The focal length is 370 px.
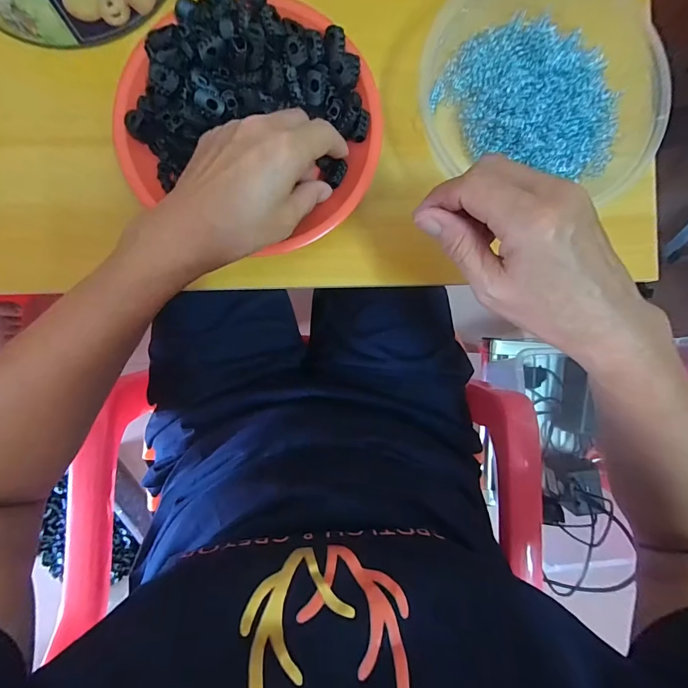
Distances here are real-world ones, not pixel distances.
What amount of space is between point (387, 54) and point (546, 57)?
0.411ft

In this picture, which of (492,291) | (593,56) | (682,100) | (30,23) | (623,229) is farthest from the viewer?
(682,100)

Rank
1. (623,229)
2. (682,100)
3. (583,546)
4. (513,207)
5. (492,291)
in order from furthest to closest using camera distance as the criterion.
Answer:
1. (682,100)
2. (583,546)
3. (623,229)
4. (492,291)
5. (513,207)

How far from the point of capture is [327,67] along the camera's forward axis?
0.28 metres

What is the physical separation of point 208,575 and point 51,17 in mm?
404

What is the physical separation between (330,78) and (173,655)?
39.1cm

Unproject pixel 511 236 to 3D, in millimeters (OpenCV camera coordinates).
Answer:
(86, -56, 199)

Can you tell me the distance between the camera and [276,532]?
242mm

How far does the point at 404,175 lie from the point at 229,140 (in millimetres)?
153

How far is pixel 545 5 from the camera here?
0.30 m

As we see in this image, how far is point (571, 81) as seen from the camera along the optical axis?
1.008 feet

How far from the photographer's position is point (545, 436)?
26.32 inches

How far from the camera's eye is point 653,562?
0.933 ft

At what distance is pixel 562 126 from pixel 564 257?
182 mm

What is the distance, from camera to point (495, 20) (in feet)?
1.02

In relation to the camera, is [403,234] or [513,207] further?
[403,234]

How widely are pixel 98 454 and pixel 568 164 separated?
1.538 ft

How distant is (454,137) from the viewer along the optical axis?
318 millimetres

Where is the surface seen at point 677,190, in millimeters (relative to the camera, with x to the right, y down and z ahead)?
(770, -360, 924)

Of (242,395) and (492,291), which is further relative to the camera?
(242,395)

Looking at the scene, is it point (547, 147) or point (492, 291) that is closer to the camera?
point (492, 291)

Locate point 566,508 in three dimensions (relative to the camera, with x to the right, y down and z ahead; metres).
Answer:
(0.339, 0.253, 0.606)

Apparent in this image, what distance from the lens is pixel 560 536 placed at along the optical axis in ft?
1.90
